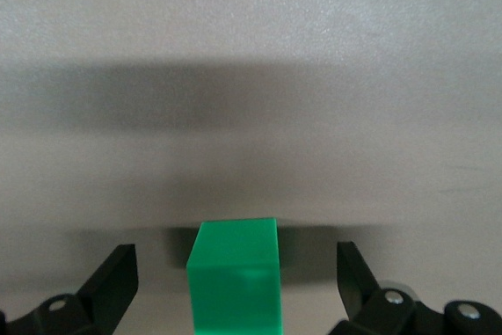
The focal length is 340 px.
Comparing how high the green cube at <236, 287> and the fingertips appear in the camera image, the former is lower.
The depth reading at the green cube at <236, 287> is 129 millimeters.
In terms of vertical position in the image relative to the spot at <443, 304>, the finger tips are further up.
